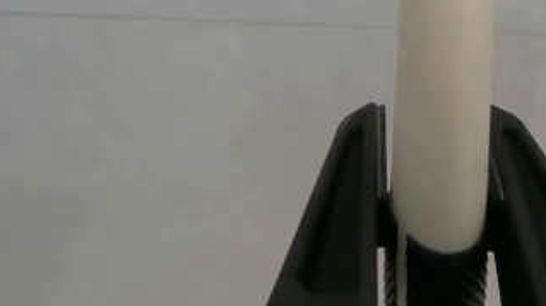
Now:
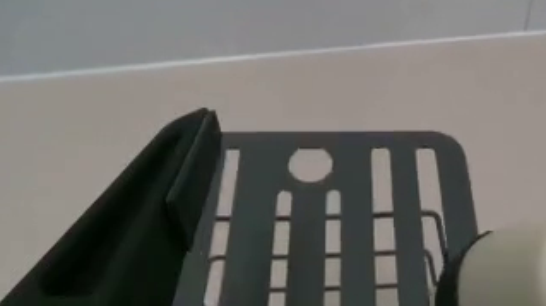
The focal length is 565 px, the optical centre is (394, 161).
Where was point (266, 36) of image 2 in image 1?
out of view
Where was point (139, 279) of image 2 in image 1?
on the gripper
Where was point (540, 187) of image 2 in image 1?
out of view
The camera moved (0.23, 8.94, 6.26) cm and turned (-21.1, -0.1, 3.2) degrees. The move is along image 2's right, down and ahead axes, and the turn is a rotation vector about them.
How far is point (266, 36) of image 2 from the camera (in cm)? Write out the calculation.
Match in image 1: out of view, so can't triangulate
Depth by eye ≈ 58.7 cm
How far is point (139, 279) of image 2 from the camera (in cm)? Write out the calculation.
Match in image 1: it moves with the camera, so can't triangulate
Depth by eye ≈ 8.7 cm
